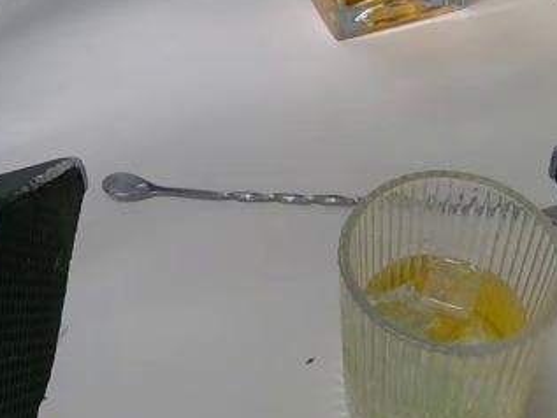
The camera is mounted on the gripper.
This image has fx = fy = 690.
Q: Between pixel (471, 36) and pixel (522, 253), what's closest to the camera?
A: Pixel (522, 253), by the look of it.
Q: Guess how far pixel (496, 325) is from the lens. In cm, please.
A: It's 24.8 cm away.
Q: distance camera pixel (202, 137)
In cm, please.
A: It's roughly 37.6 cm from the lens.
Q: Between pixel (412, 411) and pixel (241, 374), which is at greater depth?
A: Pixel (241, 374) lies farther out.
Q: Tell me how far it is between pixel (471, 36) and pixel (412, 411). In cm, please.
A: I get 26.5 cm.
